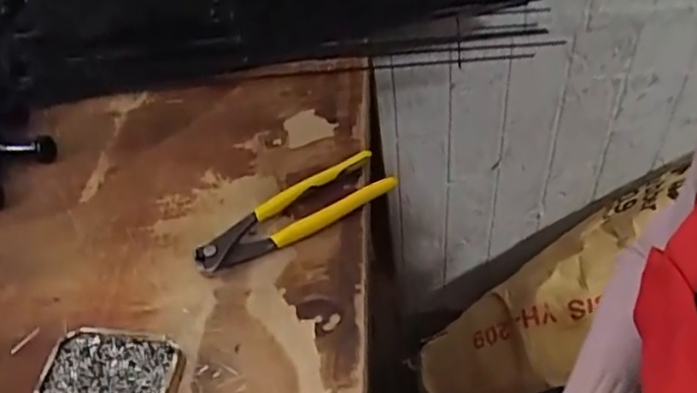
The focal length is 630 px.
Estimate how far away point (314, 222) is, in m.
0.48
